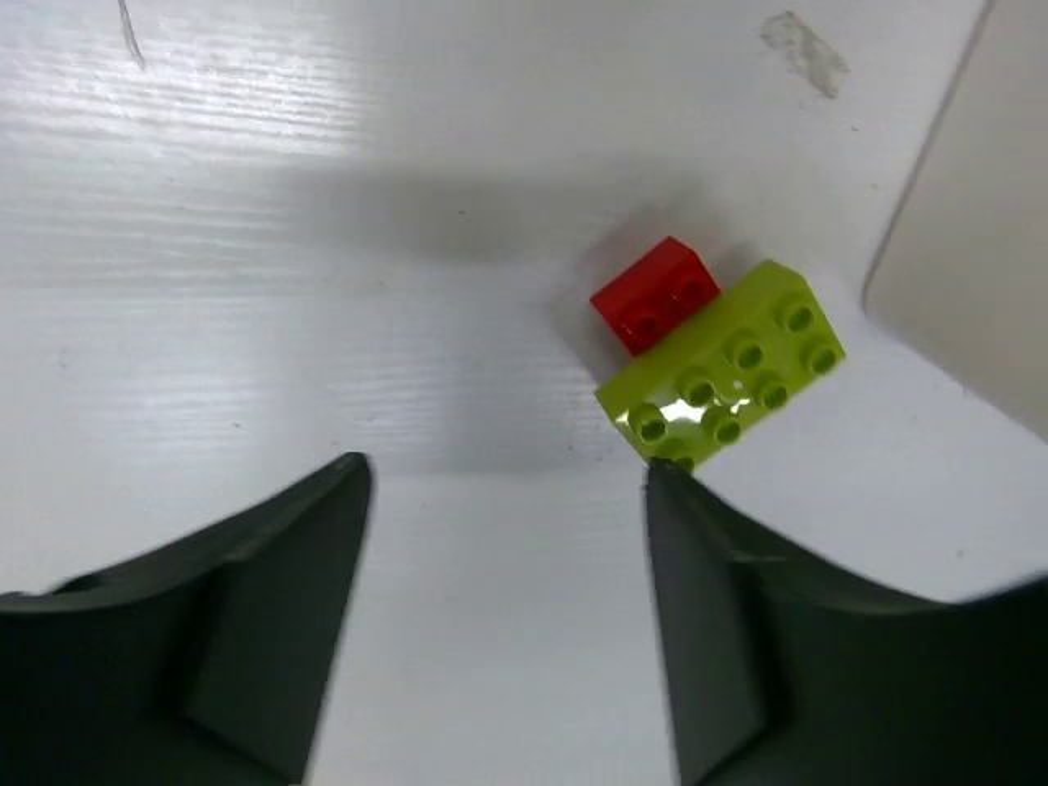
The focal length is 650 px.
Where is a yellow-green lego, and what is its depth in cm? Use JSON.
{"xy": [750, 351], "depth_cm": 17.1}
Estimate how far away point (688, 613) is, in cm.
10.3
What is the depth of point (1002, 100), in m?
0.170
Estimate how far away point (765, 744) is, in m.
0.072
